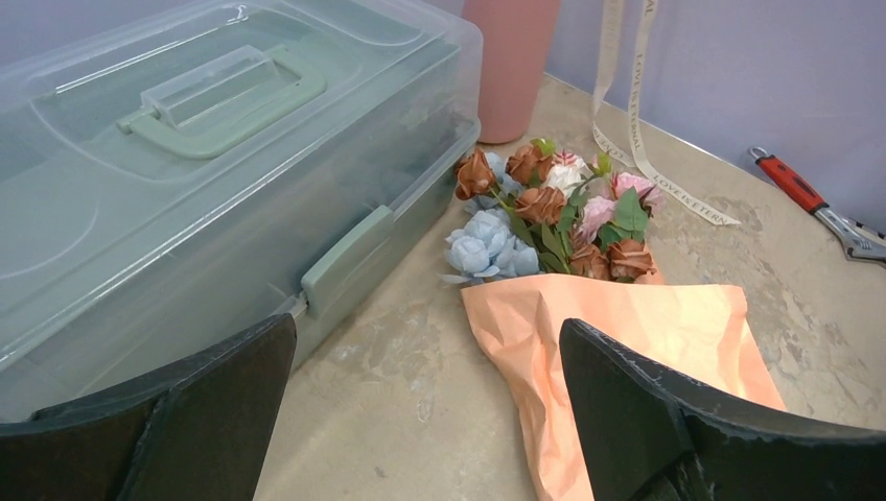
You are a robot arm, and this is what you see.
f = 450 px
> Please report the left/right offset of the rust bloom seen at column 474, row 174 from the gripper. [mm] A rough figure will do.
32 millimetres to the right
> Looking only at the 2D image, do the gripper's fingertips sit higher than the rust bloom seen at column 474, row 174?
no
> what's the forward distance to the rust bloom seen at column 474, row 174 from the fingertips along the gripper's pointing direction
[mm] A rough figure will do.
270 millimetres
